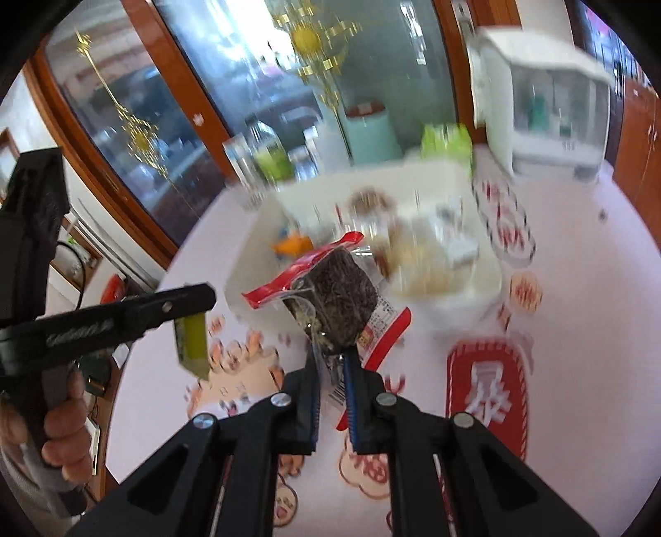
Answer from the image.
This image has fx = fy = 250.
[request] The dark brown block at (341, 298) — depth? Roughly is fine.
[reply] 5 inches or so.
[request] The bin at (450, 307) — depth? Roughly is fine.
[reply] 8 inches or so.
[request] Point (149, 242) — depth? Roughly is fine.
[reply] 41 inches or so.
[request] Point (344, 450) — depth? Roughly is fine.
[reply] 9 inches or so.
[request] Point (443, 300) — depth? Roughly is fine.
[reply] 8 inches or so.
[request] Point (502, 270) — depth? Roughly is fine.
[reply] 11 inches or so.
